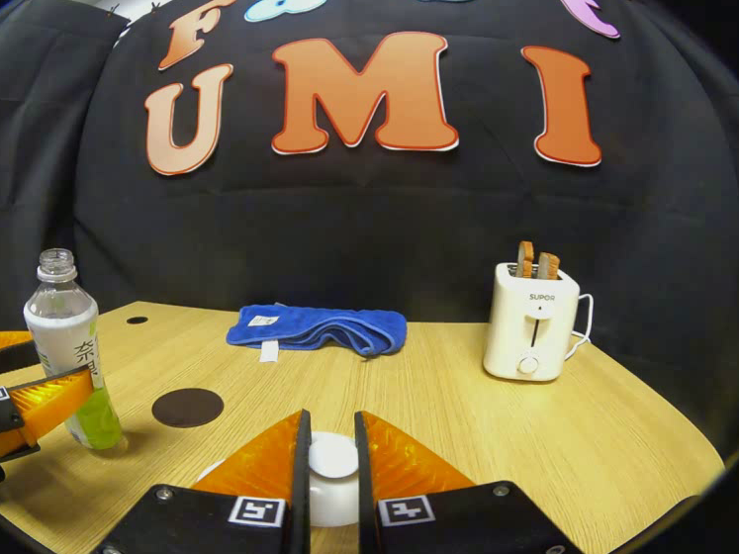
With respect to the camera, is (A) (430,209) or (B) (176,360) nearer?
(B) (176,360)

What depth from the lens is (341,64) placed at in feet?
1.588

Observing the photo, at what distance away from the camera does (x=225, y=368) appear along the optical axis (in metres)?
0.423

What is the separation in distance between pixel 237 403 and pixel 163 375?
149 millimetres

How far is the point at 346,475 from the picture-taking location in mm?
99

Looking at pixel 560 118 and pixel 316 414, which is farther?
pixel 560 118

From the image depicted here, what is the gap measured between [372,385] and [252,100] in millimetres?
645

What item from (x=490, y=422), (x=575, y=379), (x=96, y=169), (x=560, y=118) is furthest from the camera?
(x=96, y=169)

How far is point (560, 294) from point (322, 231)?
17.23 inches

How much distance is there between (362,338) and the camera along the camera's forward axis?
50.0 centimetres

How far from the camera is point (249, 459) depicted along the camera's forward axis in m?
0.096

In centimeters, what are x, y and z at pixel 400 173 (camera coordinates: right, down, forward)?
(5.9, -21.0, 53.8)

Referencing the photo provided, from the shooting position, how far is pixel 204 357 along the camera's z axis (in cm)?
45.0

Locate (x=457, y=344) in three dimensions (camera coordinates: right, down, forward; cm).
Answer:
(15.8, 13.4, 53.0)

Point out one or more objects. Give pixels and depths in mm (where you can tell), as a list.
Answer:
- dark round coaster (188, 407): 305 mm
- white lid (332, 457): 111 mm
- white toaster (533, 322): 357 mm
- bottle (66, 346): 128 mm
- wooden table (583, 445)
- blue towel (316, 329): 529 mm

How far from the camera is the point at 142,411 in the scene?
275 millimetres

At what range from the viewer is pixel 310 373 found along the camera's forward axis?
43.2 centimetres

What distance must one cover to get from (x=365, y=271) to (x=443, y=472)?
0.527 metres
